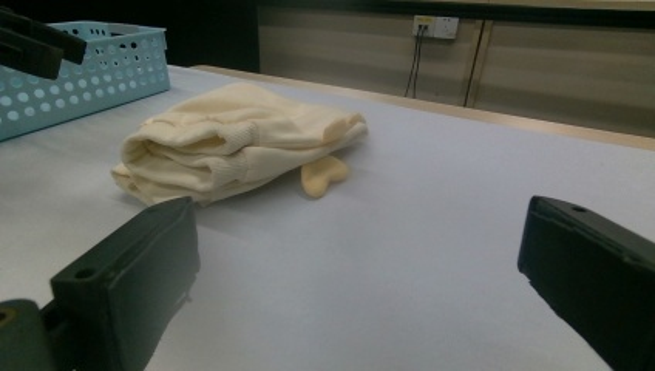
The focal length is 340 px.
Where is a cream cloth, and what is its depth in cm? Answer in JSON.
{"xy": [212, 149], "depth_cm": 23.0}
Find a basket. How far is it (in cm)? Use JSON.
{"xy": [121, 73], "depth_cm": 42.9}
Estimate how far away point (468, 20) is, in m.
1.268
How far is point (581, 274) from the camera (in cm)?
7.2
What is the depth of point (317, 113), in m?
0.321
